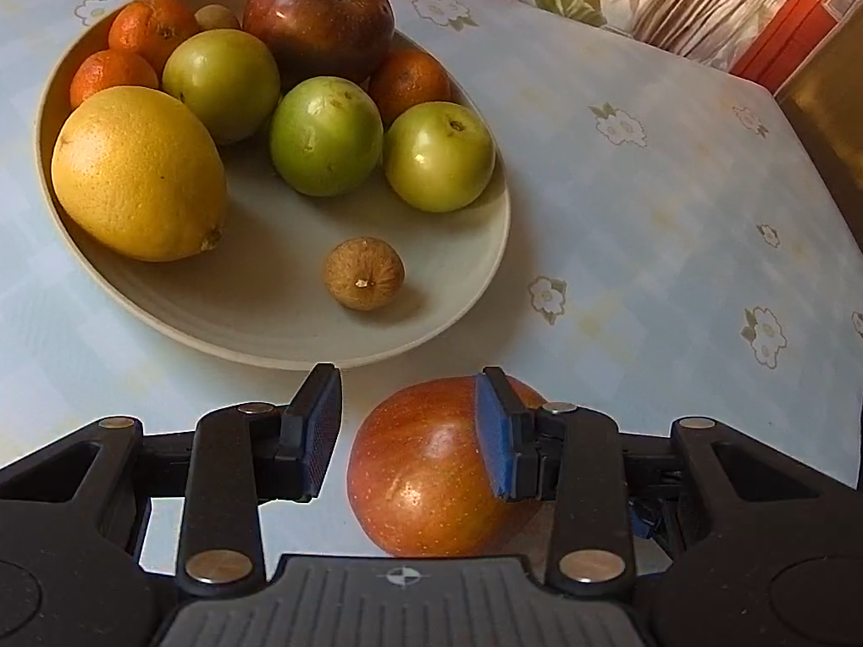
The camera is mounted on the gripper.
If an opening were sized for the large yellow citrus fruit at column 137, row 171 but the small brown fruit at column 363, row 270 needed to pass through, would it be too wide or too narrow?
too wide
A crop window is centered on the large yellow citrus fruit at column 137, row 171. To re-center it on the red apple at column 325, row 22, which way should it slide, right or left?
right
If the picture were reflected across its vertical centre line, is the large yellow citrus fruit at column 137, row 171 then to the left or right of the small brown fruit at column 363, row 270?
right
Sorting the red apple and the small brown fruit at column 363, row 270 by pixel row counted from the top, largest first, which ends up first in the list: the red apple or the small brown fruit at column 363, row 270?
the small brown fruit
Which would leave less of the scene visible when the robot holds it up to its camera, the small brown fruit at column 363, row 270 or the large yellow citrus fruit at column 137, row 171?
the large yellow citrus fruit
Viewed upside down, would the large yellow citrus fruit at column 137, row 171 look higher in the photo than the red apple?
yes
